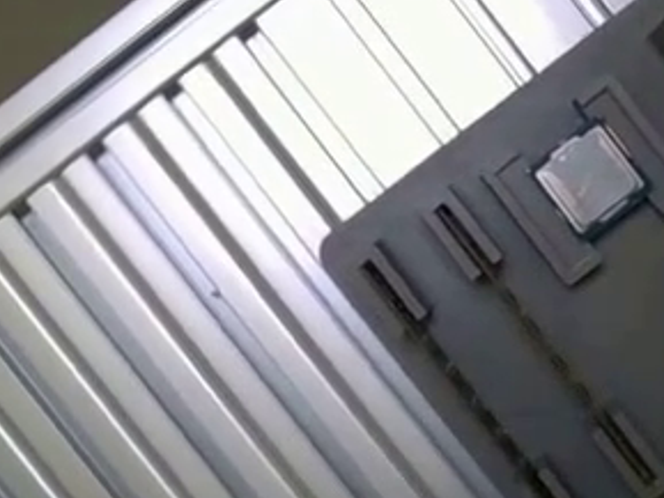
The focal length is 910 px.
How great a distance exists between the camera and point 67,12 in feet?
3.24

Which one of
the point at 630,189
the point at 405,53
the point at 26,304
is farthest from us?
the point at 26,304

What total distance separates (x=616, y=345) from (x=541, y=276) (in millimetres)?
41

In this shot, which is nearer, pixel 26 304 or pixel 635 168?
pixel 635 168

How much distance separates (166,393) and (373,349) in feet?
0.29

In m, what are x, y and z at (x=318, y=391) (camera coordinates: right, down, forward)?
(-0.005, 0.059, 0.379)

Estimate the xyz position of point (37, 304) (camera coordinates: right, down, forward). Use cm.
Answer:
(-11.9, 2.3, 39.7)

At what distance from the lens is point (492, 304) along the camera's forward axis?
0.36 meters

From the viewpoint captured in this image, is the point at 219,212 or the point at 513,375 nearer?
the point at 513,375

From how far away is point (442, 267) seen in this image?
1.183ft

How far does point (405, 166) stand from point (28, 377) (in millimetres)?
179

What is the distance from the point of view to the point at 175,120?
0.39m

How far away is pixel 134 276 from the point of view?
1.279 ft

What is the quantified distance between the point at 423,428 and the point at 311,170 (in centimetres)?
11.5

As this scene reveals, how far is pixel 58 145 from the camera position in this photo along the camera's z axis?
1.287ft

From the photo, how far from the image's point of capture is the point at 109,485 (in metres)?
0.39

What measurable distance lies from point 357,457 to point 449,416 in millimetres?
43

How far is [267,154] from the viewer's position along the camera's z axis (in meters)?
0.38

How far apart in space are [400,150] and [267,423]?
0.12 meters

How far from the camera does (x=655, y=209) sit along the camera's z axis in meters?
0.35

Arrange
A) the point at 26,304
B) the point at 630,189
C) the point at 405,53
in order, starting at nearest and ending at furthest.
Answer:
1. the point at 630,189
2. the point at 405,53
3. the point at 26,304

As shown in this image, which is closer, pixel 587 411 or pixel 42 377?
pixel 587 411

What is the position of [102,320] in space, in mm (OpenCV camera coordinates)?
(-93, 30, 393)
